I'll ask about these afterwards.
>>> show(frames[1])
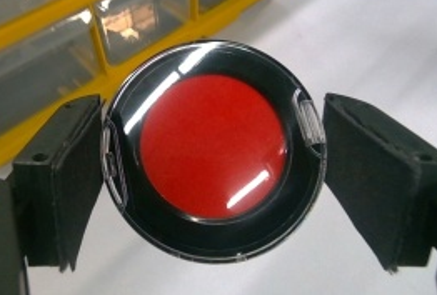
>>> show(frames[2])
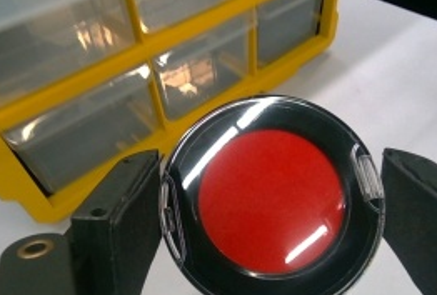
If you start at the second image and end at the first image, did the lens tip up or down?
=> Down
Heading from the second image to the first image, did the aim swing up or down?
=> Down
